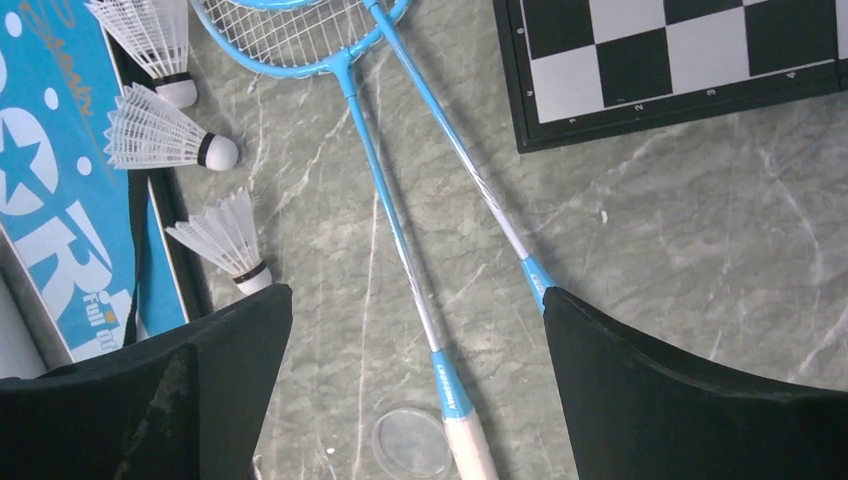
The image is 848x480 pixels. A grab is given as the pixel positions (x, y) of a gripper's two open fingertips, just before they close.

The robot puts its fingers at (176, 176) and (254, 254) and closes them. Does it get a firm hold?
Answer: No

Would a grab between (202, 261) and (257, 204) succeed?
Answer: Yes

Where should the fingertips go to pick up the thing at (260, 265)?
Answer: [[182, 247], [264, 217]]

